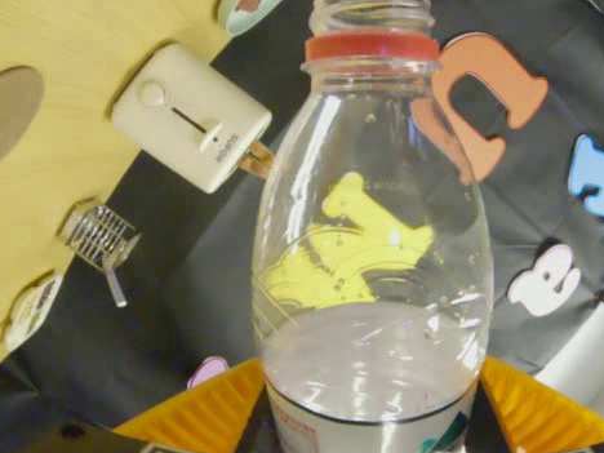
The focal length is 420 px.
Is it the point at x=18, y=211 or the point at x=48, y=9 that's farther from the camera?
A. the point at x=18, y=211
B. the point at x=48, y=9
A. the point at x=18, y=211
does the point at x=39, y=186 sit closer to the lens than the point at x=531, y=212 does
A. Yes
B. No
A. Yes
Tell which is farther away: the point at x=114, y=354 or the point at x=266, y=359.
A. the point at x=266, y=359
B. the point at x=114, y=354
B. the point at x=114, y=354
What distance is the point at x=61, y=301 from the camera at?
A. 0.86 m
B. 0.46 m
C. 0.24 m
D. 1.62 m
A. 0.86 m
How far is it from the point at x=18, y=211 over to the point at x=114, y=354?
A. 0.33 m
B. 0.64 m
B. 0.64 m
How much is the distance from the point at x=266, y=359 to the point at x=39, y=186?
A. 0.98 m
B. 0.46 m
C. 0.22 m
B. 0.46 m
